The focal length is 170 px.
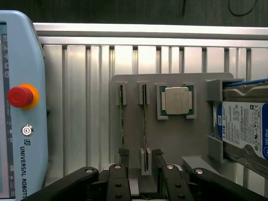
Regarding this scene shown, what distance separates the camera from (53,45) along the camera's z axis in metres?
0.28

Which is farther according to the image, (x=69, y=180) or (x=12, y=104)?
(x=12, y=104)

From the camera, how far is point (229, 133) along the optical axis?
0.23 m

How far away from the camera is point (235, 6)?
1.16m

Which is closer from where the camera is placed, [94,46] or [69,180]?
[69,180]

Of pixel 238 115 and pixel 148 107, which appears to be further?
pixel 148 107

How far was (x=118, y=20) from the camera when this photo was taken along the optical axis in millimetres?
1116

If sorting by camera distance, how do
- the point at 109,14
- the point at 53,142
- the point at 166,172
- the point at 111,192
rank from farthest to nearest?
1. the point at 109,14
2. the point at 53,142
3. the point at 166,172
4. the point at 111,192

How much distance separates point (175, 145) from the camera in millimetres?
278

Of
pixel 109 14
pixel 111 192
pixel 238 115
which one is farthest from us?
pixel 109 14

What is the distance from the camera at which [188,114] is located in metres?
0.27

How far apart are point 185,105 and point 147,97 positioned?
0.06 m

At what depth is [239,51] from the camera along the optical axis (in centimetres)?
28.7

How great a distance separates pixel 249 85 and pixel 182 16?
1.13m

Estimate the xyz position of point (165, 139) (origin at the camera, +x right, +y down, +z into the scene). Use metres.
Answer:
(0.053, 0.062, 0.277)

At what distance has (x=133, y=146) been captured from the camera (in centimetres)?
27.5

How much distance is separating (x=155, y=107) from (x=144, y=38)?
11.9 centimetres

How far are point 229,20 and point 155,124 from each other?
126.1cm

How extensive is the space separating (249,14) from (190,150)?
135.3cm

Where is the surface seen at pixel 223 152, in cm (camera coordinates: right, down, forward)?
(13.5, 7.5, 24.7)

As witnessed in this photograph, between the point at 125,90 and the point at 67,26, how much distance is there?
15.1 cm

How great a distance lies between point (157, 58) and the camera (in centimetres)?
28.7

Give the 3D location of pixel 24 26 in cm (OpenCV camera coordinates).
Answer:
(-15.7, -11.0, 23.5)
